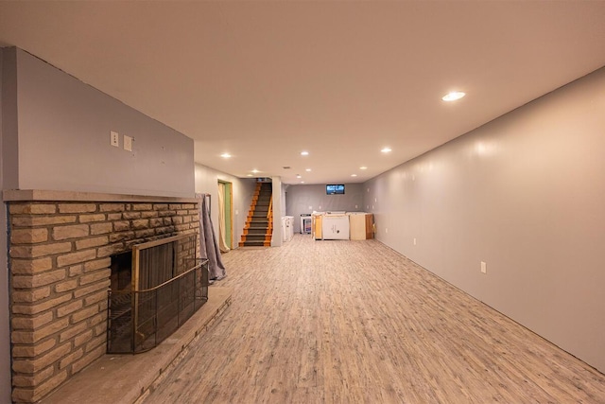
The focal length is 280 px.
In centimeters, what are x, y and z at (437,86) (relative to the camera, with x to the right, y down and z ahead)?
(107, -92, 226)

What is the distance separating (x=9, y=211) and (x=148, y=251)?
1.00 metres

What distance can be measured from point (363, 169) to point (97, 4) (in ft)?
23.0

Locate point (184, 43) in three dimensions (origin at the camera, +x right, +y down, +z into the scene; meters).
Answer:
(-0.67, -0.90, 1.62)

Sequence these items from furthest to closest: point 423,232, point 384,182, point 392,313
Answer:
1. point 384,182
2. point 423,232
3. point 392,313

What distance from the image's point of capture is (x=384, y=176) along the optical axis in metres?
8.65

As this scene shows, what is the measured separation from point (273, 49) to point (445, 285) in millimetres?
4207

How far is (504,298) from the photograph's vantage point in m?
3.15

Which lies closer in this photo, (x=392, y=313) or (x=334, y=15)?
(x=334, y=15)

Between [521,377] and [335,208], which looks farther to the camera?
[335,208]

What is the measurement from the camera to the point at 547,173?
254 cm

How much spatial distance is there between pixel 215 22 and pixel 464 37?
1.36 meters

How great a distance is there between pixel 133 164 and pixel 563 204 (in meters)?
3.80

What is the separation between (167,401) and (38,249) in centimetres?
126

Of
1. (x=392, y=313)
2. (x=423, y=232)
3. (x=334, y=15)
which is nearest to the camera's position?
(x=334, y=15)

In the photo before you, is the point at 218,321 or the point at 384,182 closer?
the point at 218,321

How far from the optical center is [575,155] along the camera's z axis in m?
2.27

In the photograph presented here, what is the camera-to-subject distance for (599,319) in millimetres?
2086

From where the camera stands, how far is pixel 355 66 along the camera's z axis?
1905 mm

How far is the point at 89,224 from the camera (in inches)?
80.4

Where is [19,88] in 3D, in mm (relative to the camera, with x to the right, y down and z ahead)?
(-1639, -657, 1638)

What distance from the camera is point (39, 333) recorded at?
165 centimetres

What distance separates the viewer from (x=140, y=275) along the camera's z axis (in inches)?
91.7
